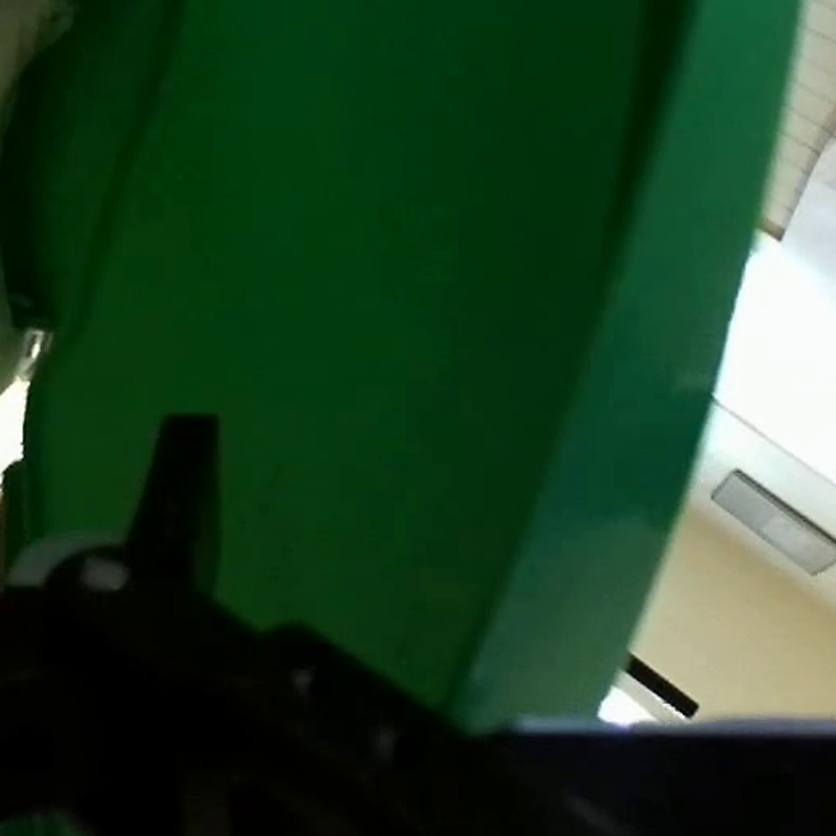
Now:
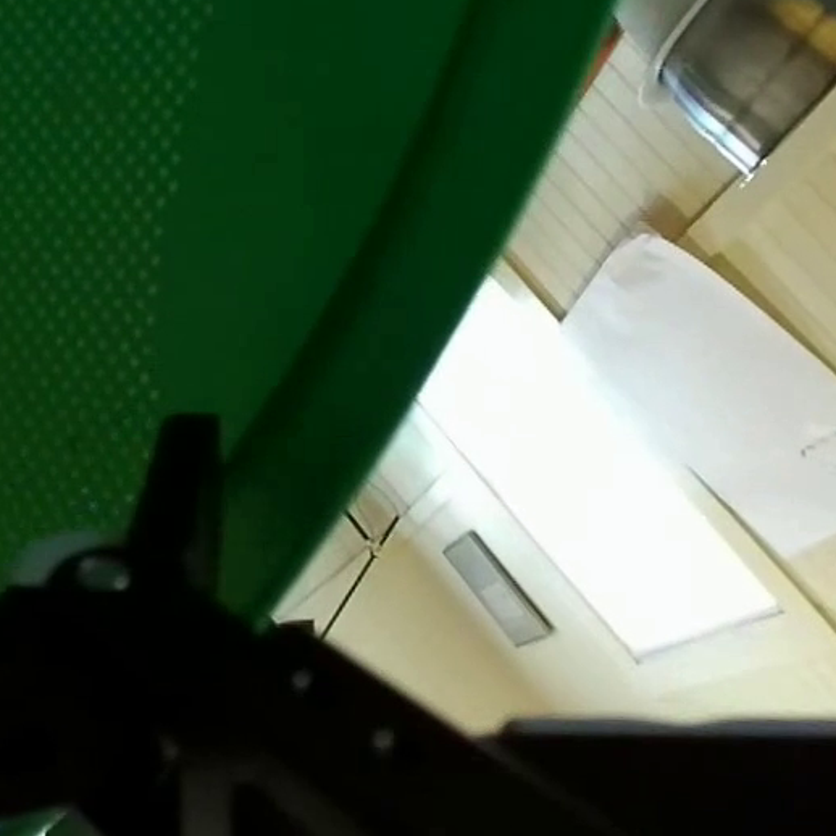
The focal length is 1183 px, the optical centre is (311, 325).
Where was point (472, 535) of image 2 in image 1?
[737, 473]
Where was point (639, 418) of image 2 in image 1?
out of view
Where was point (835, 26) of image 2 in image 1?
out of view
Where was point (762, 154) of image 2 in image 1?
out of view
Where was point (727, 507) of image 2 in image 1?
out of view
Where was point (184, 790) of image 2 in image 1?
on the gripper
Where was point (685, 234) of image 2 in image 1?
out of view
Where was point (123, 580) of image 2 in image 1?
on the gripper
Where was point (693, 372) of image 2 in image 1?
out of view
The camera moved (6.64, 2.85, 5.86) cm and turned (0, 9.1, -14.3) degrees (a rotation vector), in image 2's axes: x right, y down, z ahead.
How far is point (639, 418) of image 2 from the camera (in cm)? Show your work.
Match in image 1: out of view, so can't triangulate
Depth ≈ 289.2 cm
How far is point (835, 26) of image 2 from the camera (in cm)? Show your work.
Match in image 1: out of view, so can't triangulate
Depth ≈ 61.4 cm
